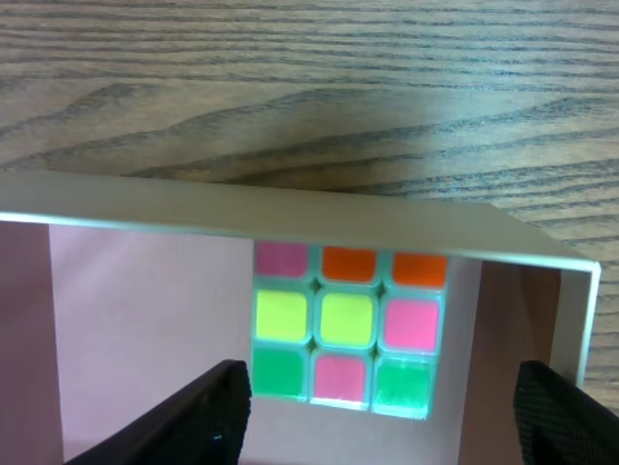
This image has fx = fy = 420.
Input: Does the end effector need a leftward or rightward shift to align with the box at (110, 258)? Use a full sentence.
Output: The box at (110, 258) is positioned to the gripper's left.
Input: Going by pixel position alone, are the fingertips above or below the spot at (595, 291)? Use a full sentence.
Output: The fingertips appear below the spot at (595, 291) in the photo.
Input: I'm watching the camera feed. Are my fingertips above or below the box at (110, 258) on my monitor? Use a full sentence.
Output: The fingertips appear below the box at (110, 258) in the image.
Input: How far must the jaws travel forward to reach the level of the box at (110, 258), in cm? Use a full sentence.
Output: Only counting the approach direction, the box at (110, 258) is forward of the fingertip plane by 8.4 cm.
